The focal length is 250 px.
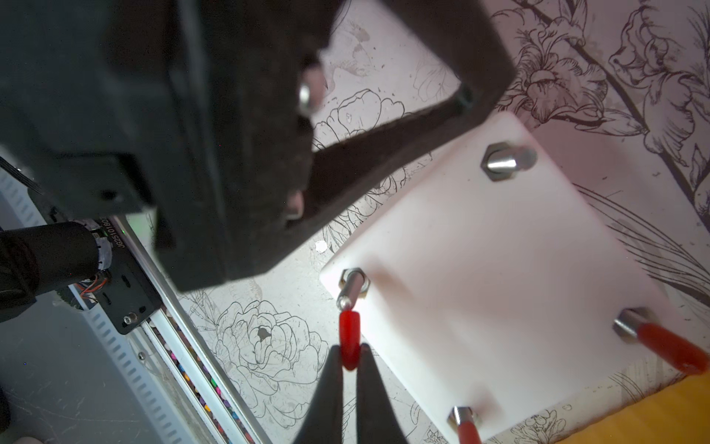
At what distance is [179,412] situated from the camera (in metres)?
0.30

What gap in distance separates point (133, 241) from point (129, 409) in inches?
8.33

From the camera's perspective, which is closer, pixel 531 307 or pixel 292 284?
pixel 531 307

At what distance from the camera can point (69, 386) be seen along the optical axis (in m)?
0.34

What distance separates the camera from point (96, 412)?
33.5 centimetres

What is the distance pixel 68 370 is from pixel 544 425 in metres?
0.56

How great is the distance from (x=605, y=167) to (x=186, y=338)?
1.389 ft

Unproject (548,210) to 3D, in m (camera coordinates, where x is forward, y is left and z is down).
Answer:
(0.098, -0.078, -0.003)

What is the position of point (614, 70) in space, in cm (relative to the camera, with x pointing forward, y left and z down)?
(17.4, -18.6, -9.5)

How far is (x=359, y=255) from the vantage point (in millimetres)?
117

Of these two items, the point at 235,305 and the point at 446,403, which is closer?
the point at 446,403

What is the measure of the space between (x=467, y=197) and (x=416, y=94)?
0.427 ft

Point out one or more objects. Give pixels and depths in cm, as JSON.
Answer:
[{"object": "bare screw", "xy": [351, 286], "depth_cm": 10.8}, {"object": "protruding screws", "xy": [507, 159], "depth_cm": 9.4}, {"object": "white box", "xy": [499, 269], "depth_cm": 10.4}]

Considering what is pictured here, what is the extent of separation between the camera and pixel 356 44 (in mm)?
206

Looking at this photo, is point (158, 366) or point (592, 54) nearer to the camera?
point (592, 54)

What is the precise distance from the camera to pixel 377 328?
12.0 centimetres

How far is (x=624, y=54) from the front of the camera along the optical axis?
0.17m

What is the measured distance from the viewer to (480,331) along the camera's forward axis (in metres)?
0.11
